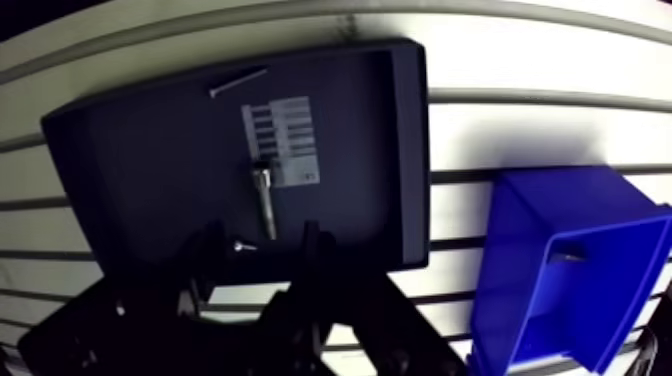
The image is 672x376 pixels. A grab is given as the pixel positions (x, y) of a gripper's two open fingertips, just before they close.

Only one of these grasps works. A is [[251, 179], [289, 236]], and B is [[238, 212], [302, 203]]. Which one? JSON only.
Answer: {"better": "B", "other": "finger_hits_object"}

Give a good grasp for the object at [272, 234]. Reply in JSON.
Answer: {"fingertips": [[243, 200], [296, 195]]}

